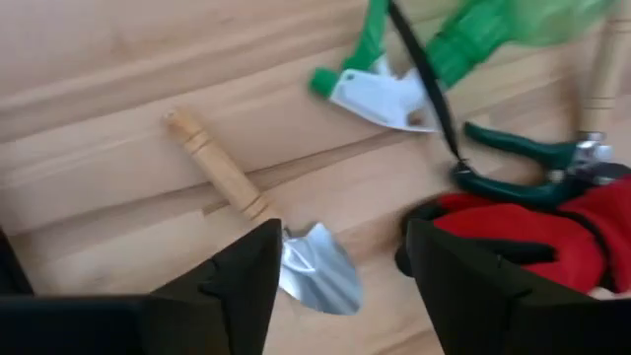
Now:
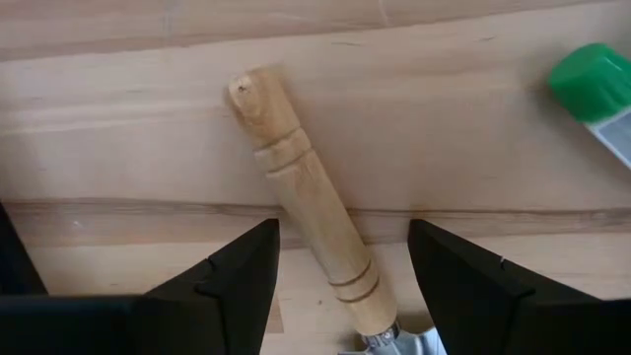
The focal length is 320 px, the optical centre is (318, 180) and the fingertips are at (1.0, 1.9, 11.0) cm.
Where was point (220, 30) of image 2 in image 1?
[154, 95]
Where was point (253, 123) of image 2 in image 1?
[178, 130]
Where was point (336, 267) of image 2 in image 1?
[240, 200]
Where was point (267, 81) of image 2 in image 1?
[185, 111]
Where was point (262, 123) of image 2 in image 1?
[183, 129]
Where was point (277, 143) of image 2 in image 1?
[193, 137]
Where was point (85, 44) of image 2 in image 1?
[72, 118]
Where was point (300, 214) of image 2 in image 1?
[212, 174]
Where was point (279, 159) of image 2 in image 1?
[196, 145]
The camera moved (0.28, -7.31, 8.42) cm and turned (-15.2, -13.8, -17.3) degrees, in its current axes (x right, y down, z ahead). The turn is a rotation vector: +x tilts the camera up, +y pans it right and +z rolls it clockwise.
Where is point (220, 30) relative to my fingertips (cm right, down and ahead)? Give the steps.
Match in image 1: (154, 95)
Lens distortion: small
Without the rotation = (154, 95) rotated by (15.2, 13.8, 17.3) degrees = (273, -30)
Disparity in y = -30 - 30 = -60 px
Pixels from centre = -30 - 180 = -210 px
Depth = (focal length × move down - pixels from centre × move ahead) / disparity = (320 × (-7.31) - (-210) × 8.42) / (-60) = (-2339.2 - (-1768.2)) / (-60) = -571 / (-60) = 9.5 cm
Right of the camera = (x - centre x) × depth / focal length = (220 - 318) × 9.5 / 320 = -2.9 cm
Down from the camera = (y - centre y) × depth / focal length = (30 - 180) × 9.5 / 320 = -4.5 cm
From the fingertips = (right, down, depth) - fingertips = (-2.9, -4.5, 9.5) - (1.0, 1.9, 11.0) = (-3.9, -6.4, -1.5) cm
Would closing now pinch that exact spot? no
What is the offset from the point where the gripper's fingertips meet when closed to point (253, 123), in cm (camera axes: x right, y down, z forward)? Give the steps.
Match in image 1: (178, 130)
Lens distortion: small
Without the rotation = (178, 130) rotated by (15.2, 13.8, 17.3) degrees = (287, 14)
Disparity in y = 14 - 123 = -109 px
Pixels from centre = 14 - 180 = -166 px
Depth = (focal length × move down - pixels from centre × move ahead) / disparity = (320 × (-7.31) - (-166) × 8.42) / (-109) = (-2339.2 - (-1397.72)) / (-109) = -941.48 / (-109) = 8.6 cm
Right of the camera = (x - centre x) × depth / focal length = (253 - 318) × 8.6 / 320 = -1.7 cm
Down from the camera = (y - centre y) × depth / focal length = (123 - 180) × 8.6 / 320 = -1.5 cm
From the fingertips = (right, down, depth) - fingertips = (-1.7, -1.5, 8.6) - (1.0, 1.9, 11.0) = (-2.7, -3.4, -2.4) cm
Would closing now pinch that exact spot? no
